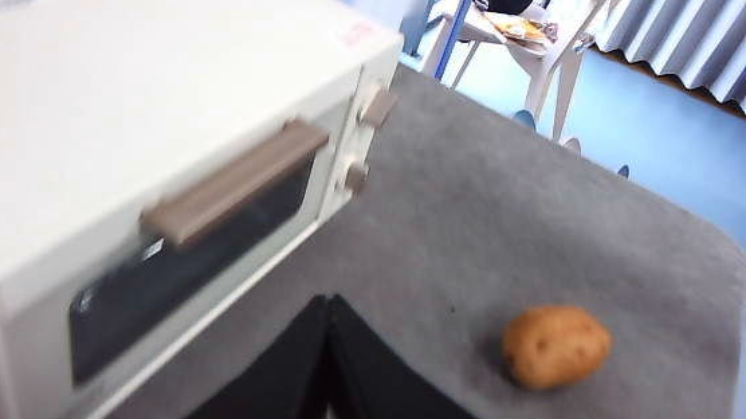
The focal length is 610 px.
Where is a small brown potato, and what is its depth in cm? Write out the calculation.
Position in the image: (553, 345)
Edges: (505, 355), (609, 332)
Span in pixels = √((609 − 505)² + (355 − 332)²) = 107 px
Physical span ≈ 8.9 cm
Depth = focal length × physical span ÷ span in pixels = 610 × 8.9 ÷ 107 = 50.7 cm
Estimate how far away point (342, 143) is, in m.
0.50
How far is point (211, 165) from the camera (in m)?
0.33
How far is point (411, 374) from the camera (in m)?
0.10
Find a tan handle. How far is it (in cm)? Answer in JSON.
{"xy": [187, 218], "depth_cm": 30.6}
